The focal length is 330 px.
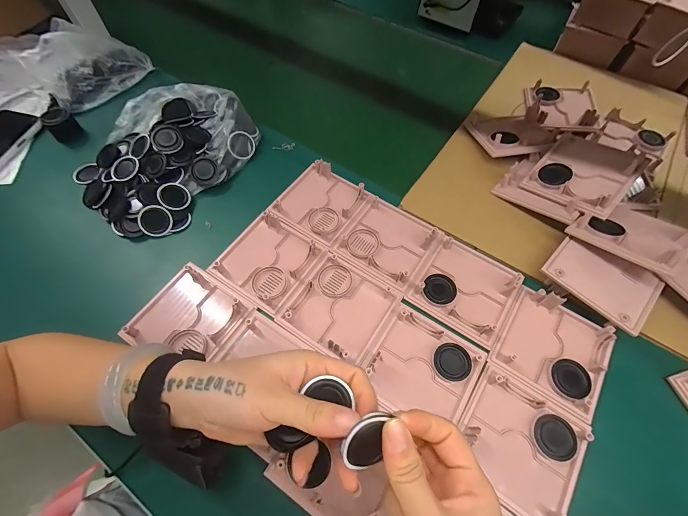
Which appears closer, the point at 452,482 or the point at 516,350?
the point at 452,482

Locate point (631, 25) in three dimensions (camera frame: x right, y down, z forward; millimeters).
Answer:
(494, -399, 561)

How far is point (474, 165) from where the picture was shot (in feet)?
1.583

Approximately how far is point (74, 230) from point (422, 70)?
736 millimetres

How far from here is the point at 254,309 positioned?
0.373m

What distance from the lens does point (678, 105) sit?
0.567 meters

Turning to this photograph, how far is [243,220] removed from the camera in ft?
1.530

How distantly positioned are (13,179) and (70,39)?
0.243 metres

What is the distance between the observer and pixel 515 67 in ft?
2.038

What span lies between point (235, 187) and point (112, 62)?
336 millimetres

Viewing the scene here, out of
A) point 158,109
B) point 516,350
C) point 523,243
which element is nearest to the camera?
point 516,350

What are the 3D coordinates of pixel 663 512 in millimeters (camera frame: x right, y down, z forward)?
(304, 243, 311)

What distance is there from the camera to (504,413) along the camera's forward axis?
1.061 ft

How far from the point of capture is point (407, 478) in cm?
18.0

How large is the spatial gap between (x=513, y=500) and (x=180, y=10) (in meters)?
1.093

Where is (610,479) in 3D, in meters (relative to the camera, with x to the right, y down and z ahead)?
(0.274, 0.228, 0.335)

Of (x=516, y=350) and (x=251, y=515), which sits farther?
(x=516, y=350)

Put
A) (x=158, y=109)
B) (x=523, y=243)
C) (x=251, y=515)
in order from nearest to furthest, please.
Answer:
(x=251, y=515) < (x=523, y=243) < (x=158, y=109)

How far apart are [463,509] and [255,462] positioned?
23.2 centimetres

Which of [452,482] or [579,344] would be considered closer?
[452,482]

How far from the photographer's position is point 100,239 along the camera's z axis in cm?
43.3

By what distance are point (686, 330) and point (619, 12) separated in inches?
21.34

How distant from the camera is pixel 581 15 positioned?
0.589m
